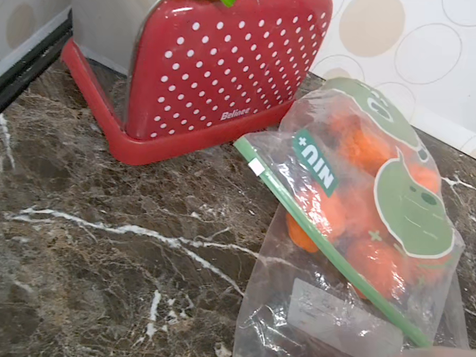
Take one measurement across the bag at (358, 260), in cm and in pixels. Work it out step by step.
Actual size ≈ 20.7 cm
Opposite edges: (259, 255), (455, 266)
Size in the image = √((455 - 259)² + (266 - 255)²) = 196 px
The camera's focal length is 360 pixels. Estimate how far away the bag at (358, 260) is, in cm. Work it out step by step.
Distance = focal length · actual size / size in the image = 360 · 20.7 / 196 = 38.0 cm
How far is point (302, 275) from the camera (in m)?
0.399
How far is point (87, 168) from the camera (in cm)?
37.7
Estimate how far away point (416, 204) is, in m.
0.399
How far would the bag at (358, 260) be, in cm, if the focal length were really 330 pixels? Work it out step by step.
Distance = focal length · actual size / size in the image = 330 · 20.7 / 196 = 34.9 cm
